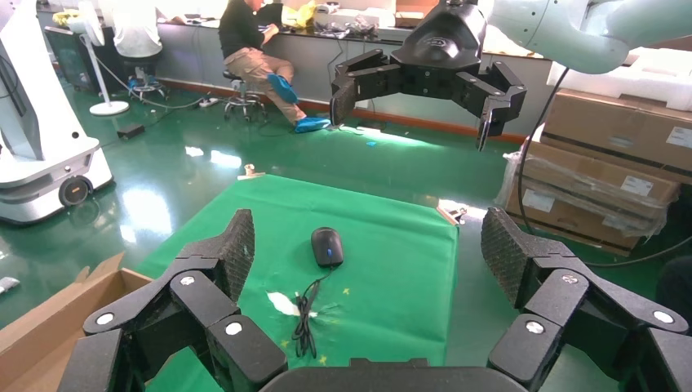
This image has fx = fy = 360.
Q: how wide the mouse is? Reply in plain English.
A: Measured across, the mouse comes to 6 cm.
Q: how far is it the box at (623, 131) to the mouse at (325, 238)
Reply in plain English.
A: The straight-line distance between the box at (623, 131) and the mouse at (325, 238) is 172 cm.
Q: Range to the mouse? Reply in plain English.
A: In this image, the depth of the mouse is roughly 76 cm.
